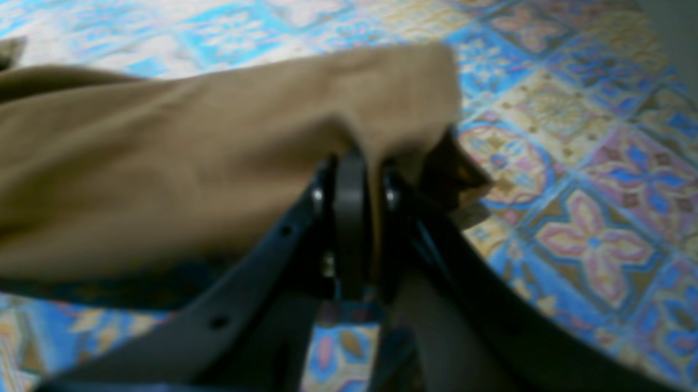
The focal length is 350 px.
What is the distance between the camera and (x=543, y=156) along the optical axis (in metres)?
0.28

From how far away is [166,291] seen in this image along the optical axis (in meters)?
0.19

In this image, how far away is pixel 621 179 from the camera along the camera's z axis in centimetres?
27.2

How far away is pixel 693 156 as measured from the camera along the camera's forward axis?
0.958 feet

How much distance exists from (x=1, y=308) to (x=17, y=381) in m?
0.04

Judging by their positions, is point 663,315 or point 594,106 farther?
point 594,106

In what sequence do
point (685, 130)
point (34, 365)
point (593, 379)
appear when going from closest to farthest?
1. point (593, 379)
2. point (34, 365)
3. point (685, 130)

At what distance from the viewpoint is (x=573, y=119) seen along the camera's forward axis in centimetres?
30.6

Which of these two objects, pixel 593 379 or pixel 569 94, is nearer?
pixel 593 379

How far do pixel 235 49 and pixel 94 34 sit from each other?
0.435ft

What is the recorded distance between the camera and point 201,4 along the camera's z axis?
367 millimetres

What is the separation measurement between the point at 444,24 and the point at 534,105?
13.7cm

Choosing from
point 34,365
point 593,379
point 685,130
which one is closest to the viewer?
point 593,379

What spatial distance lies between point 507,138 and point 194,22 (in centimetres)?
31.9

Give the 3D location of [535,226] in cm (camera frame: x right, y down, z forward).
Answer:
(13.6, 2.2, 24.4)

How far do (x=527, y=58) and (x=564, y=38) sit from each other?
0.07 m

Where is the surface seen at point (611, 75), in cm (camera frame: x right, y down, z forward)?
(27.1, -12.5, 34.6)

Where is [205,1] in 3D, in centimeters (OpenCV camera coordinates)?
(-15.0, -20.5, 37.0)

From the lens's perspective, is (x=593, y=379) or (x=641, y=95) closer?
(x=593, y=379)

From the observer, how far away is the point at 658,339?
0.21 meters

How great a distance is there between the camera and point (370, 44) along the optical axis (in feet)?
1.14

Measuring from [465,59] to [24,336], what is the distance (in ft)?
1.30

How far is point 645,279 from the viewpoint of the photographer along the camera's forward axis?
227mm
